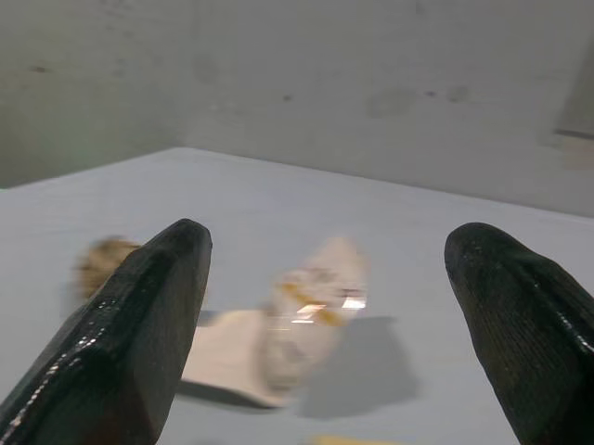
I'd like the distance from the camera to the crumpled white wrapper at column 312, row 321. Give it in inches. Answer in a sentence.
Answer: The depth at the crumpled white wrapper at column 312, row 321 is 8.0 inches.
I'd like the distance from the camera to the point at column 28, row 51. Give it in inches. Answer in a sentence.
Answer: The depth at the point at column 28, row 51 is 33.2 inches.
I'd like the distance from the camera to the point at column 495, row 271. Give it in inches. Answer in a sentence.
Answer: The depth at the point at column 495, row 271 is 3.1 inches.
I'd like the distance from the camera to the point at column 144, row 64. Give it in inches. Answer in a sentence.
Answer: The depth at the point at column 144, row 64 is 31.0 inches.
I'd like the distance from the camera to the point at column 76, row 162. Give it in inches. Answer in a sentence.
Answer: The depth at the point at column 76, row 162 is 35.3 inches.
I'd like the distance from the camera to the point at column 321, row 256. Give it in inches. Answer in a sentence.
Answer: The depth at the point at column 321, row 256 is 9.6 inches.
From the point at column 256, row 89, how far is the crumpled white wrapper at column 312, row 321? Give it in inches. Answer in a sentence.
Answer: As the crow flies, the point at column 256, row 89 to the crumpled white wrapper at column 312, row 321 is 26.2 inches.
